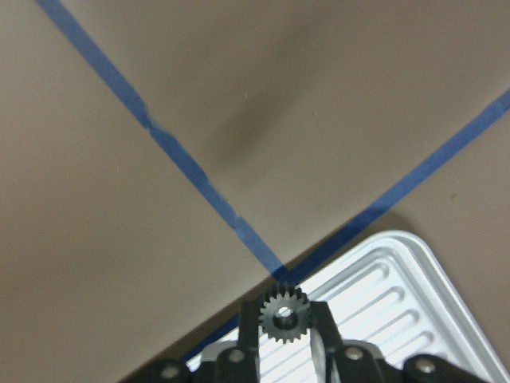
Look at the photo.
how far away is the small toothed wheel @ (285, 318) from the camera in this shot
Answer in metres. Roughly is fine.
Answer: 0.15m
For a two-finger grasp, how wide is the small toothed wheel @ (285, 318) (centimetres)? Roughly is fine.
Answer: 2cm
